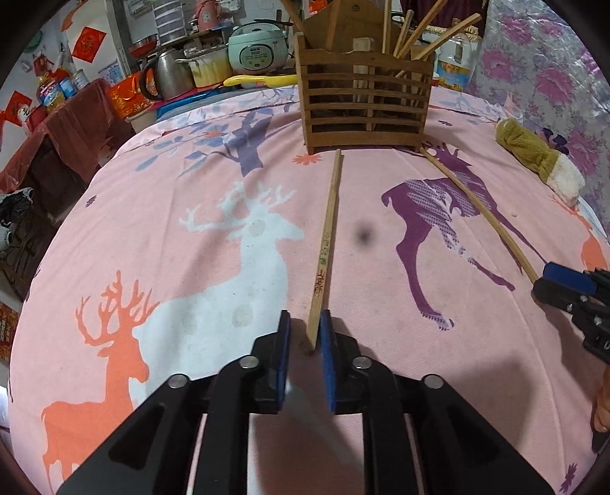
nearest pick (pixel <352, 363>, pixel <435, 158>):
pixel <352, 363>
dist pixel <167, 251> to pixel <352, 363> (centimetres):
16.0
pixel <431, 177> camera range (centimetres):
20.7
pixel <128, 360> depth (from camera) (centimetres):
11.0
extra depth of pixel <329, 413> over pixel <423, 401> (centimetres):
3.8
pixel <167, 251> distance from viewpoint (centimetres):
16.4
Euclidean distance pixel <435, 158> to pixel <431, 177> (centimetres):
4.5
